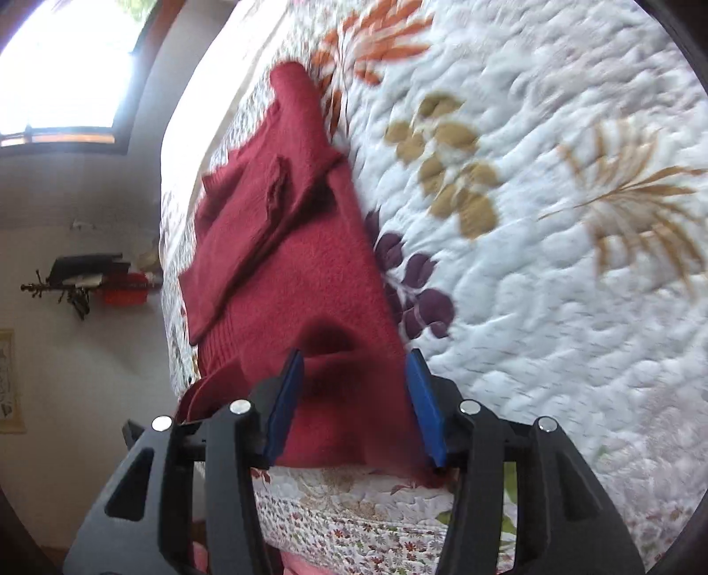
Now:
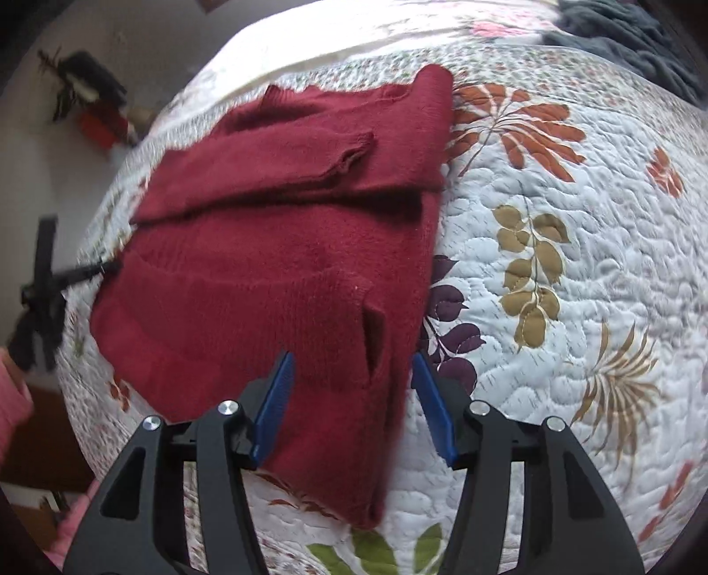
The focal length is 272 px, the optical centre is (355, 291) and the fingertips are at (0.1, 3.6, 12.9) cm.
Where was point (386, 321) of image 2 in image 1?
[356, 298]
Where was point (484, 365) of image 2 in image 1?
[449, 282]
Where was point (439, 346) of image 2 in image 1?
[405, 291]
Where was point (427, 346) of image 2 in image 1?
[398, 297]
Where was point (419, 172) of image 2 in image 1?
[313, 163]
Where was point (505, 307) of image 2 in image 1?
[437, 215]
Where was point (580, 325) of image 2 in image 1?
[534, 168]
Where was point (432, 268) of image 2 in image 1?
[367, 229]
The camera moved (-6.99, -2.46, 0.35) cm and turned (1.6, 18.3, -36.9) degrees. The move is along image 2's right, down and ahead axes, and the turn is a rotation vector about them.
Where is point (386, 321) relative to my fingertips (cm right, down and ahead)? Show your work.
In image 1: (356, 298)
Lens distortion: small
With the camera's turn undone = (356, 298) rotated by (-1.6, -18.3, 36.9) degrees = (265, 277)
Disparity in x = 265 - 386 = -121 px
Pixels from centre = 265 - 355 = -90 px
Depth = (focal length * move right - pixels from centre * move ahead) / disparity = (272 * (-6.99) - (-90) * 0.35) / (-121) = (-1901.28 - (-31.5)) / (-121) = -1869.78 / (-121) = 15.5 cm
Right of the camera = (x - centre x) * depth / focal length = (386 - 355) * 15.5 / 272 = 1.8 cm
Down from the camera = (y - centre y) * depth / focal length = (321 - 291) * 15.5 / 272 = 1.7 cm
Offset = (right, down, depth) - fingertips = (1.8, 1.7, 15.5) - (0.1, 3.6, 12.9) = (1.7, -1.9, 2.6) cm
Is that point where the fingertips would close? no
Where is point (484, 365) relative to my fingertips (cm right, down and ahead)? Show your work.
In image 1: (449, 282)
Lens distortion: too large to triangulate
Estimated depth ≈ 13.0 cm
Right of the camera ≈ 6.9 cm
Down from the camera ≈ 4.0 cm
Offset = (right, down, depth) - fingertips = (6.9, 4.0, 13.0) - (0.1, 3.6, 12.9) = (6.8, 0.4, 0.1) cm
Is that point where the fingertips would close? no
